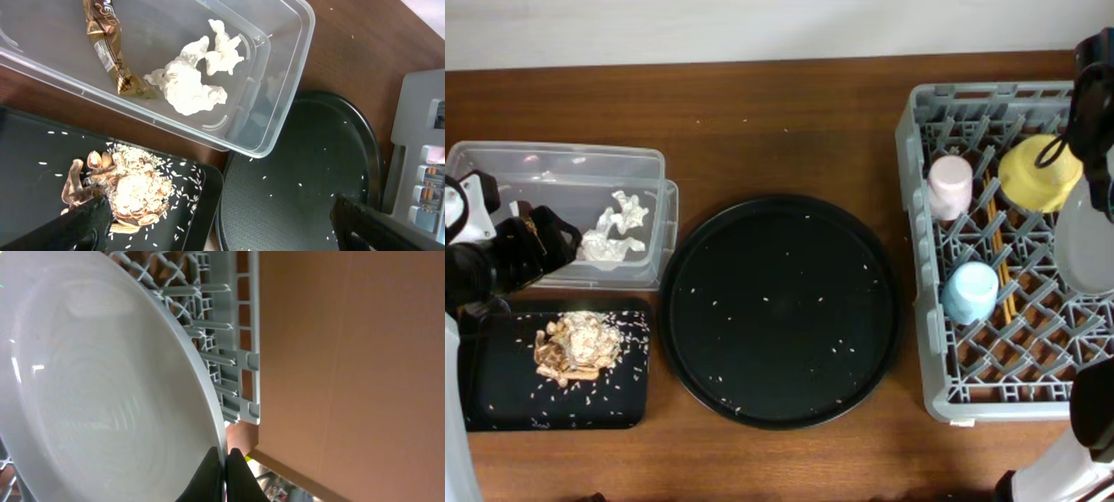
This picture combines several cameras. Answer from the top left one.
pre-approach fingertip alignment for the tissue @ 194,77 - Left: 3.2 centimetres and up: 0.9 centimetres
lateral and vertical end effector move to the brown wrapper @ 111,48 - Left: 11.7 centimetres and up: 4.1 centimetres
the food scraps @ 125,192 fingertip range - 21.1 centimetres
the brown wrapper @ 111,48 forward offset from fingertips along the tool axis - 17.8 centimetres
